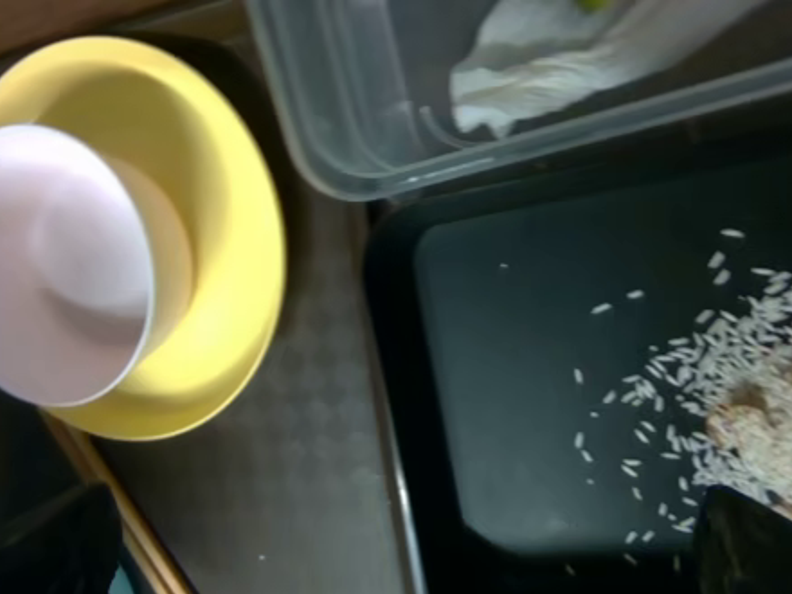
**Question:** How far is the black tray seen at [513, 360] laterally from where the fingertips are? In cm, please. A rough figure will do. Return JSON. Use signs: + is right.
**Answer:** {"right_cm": 5}

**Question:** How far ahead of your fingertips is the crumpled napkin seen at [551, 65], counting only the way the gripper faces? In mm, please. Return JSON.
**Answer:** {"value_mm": 153}

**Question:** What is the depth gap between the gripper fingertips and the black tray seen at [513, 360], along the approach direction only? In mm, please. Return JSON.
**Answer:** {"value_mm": 150}

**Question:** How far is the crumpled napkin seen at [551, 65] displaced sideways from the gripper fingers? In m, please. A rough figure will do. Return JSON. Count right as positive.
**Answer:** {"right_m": 0.05}

